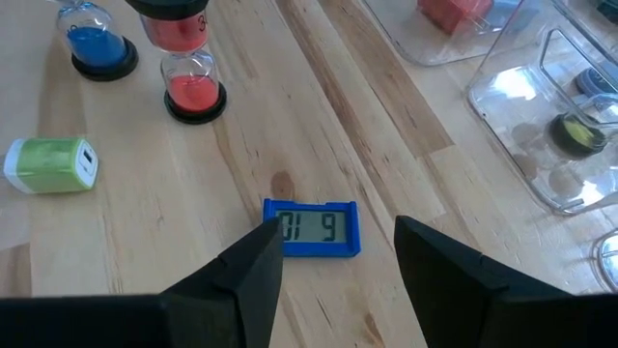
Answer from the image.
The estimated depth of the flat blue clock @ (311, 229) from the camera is 8 inches.
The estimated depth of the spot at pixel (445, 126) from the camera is 11 inches.
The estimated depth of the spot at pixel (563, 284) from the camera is 9 inches.
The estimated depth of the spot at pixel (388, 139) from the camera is 10 inches.
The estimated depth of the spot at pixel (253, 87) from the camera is 10 inches.
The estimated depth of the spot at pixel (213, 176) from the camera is 9 inches.
